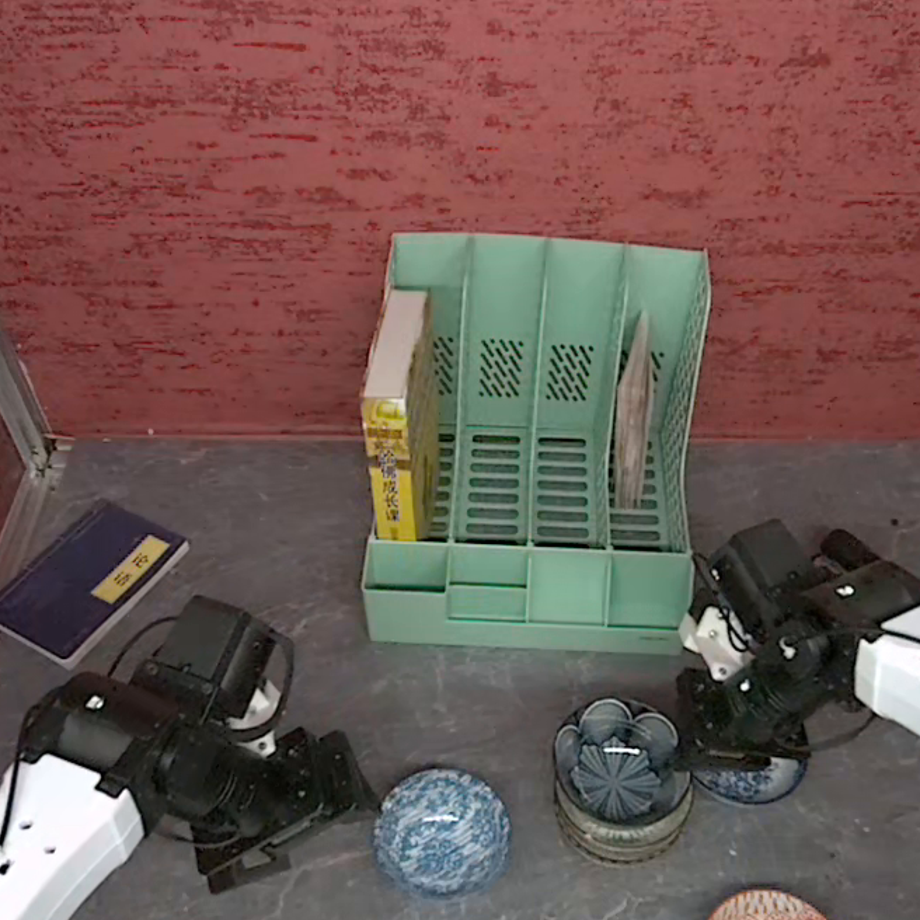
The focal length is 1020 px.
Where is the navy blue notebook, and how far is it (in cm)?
(76, 584), 109.2 cm
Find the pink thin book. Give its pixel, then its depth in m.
(634, 386), 1.027 m
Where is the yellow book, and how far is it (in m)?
(398, 389), 0.908 m
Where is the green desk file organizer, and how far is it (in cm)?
(565, 372), 118.2 cm
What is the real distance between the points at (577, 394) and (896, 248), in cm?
37.6
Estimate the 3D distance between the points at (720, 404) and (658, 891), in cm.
59.9
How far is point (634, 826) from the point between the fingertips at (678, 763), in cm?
6.6
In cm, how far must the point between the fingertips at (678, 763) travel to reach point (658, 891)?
13.4
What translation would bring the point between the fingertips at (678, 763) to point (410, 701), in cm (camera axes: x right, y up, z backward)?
-23.3, 2.4, -16.8
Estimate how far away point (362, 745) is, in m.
0.975
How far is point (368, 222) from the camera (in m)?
1.042
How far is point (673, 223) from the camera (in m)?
1.041
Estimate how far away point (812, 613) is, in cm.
62.3
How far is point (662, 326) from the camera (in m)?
1.106
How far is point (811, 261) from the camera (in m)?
1.073
